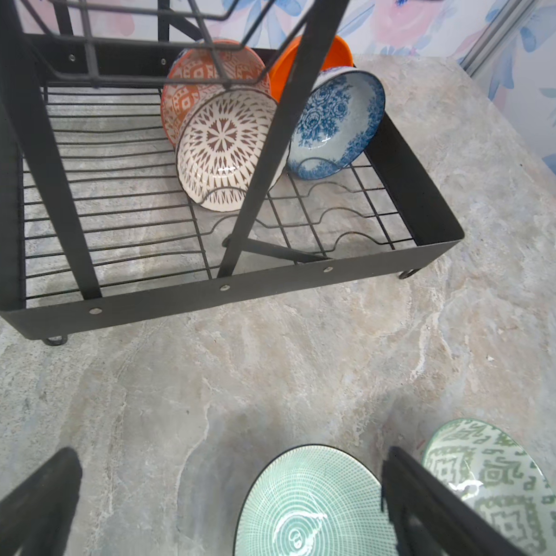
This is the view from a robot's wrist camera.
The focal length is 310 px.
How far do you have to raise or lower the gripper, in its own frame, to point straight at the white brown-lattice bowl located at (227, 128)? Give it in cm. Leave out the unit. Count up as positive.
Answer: 7.8
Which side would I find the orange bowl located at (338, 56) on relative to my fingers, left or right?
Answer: right
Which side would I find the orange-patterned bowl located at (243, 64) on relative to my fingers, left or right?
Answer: right
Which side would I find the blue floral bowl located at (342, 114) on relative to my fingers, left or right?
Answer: right
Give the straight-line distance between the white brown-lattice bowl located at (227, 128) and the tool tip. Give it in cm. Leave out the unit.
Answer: 29.9
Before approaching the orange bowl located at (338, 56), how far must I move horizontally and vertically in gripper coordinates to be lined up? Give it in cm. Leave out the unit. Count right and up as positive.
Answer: [13.0, 14.7]
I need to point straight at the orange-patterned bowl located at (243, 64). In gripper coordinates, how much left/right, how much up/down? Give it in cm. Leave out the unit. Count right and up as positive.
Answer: [1.6, 13.1]
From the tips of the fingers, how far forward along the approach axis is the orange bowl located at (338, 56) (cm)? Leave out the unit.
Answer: 37.2
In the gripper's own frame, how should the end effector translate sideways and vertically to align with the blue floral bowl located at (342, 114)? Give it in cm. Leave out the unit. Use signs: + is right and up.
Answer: [13.9, 9.1]
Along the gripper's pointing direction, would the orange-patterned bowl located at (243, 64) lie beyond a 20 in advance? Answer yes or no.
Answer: no
